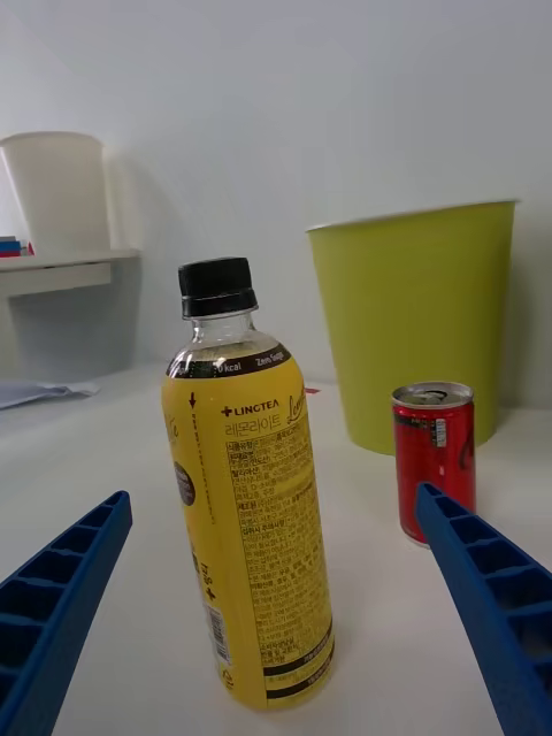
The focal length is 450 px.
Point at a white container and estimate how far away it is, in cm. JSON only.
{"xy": [59, 189], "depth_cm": 90.8}
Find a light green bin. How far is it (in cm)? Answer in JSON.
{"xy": [413, 316], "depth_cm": 39.6}
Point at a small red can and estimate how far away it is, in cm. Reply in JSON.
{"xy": [432, 459], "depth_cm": 28.5}
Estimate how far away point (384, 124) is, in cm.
53.5
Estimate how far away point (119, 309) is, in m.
1.088
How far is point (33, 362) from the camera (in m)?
1.421
